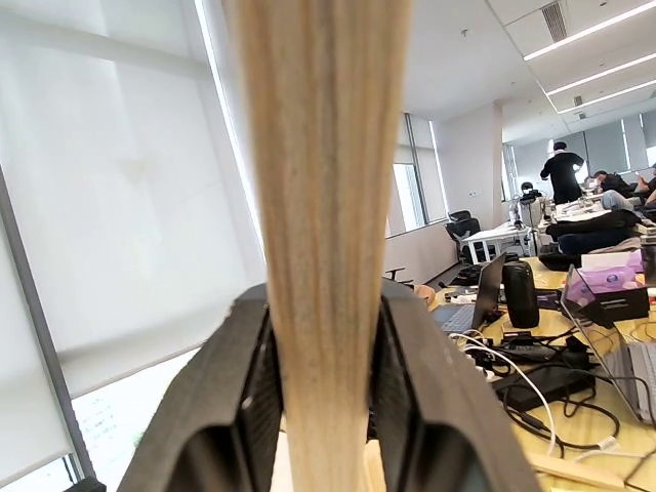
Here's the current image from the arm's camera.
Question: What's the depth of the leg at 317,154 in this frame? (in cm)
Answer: Maybe 5.4cm.

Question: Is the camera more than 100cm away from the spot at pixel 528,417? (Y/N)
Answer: N

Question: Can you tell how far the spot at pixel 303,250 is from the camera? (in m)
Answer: 0.060m, roughly.

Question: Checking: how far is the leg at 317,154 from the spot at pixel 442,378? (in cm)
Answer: My estimate is 4.7cm.

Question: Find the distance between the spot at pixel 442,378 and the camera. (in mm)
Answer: 58mm from the camera.

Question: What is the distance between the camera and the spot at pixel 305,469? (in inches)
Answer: Approximately 3.6in.

